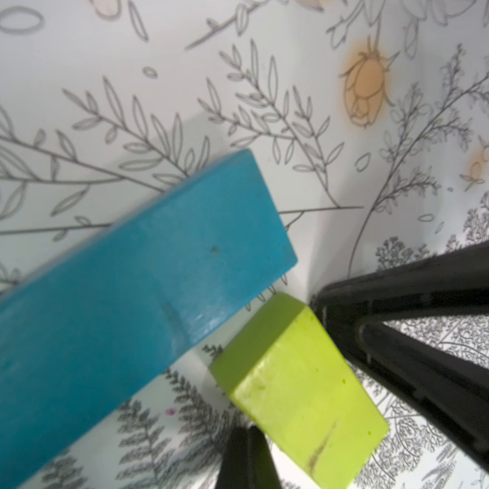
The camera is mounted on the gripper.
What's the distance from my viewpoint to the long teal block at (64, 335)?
Close to 0.057 meters.

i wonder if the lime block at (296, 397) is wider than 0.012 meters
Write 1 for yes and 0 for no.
1

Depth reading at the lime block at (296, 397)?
Estimated at 0.083 meters.

